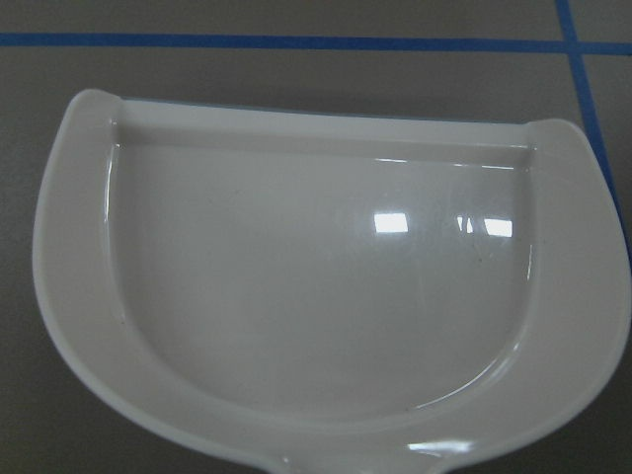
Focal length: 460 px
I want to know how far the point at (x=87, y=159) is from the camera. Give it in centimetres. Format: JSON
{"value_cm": 24.3}
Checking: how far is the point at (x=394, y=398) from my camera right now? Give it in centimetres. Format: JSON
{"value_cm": 22.1}
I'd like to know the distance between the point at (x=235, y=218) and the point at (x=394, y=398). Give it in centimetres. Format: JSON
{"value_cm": 12.2}
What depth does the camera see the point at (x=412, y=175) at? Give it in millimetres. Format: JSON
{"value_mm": 261}
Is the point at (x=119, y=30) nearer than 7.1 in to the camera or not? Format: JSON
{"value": false}
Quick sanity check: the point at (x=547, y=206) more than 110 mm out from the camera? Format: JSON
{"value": true}
